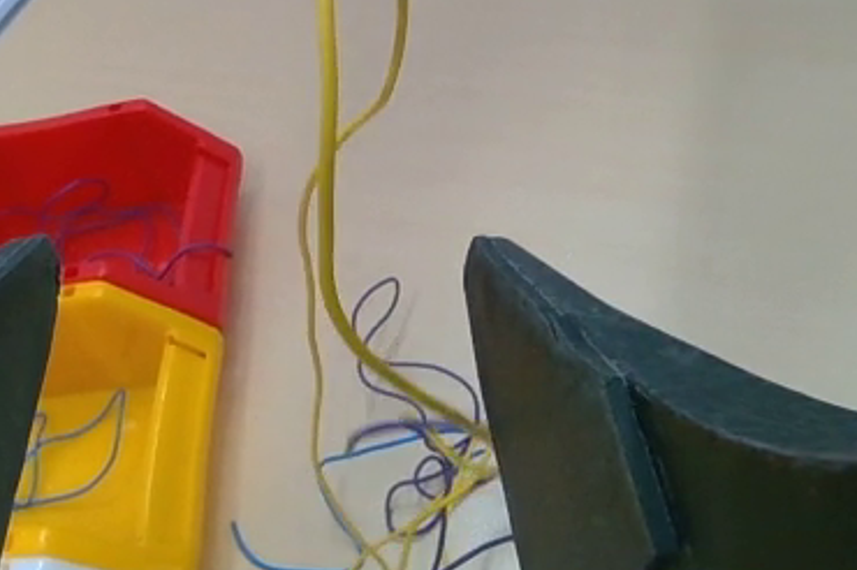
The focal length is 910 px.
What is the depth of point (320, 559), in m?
0.380
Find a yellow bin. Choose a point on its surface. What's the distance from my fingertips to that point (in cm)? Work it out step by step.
Where the fingertips would meet: at (258, 253), depth: about 14.9 cm
Yellow bin: at (119, 443), depth: about 43.4 cm
Forward = object depth - fingertip depth = 43.4 - 14.9 = 28.5 cm
Right of the fingertips: about -7.8 cm
Down from the fingertips: about 12.3 cm
Straight-line distance = sqrt(forward^2 + right^2 + down^2) = sqrt(28.5^2 + (-7.8)^2 + 12.3^2) = 32.0 cm
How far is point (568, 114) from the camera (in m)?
0.512
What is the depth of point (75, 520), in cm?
41.3
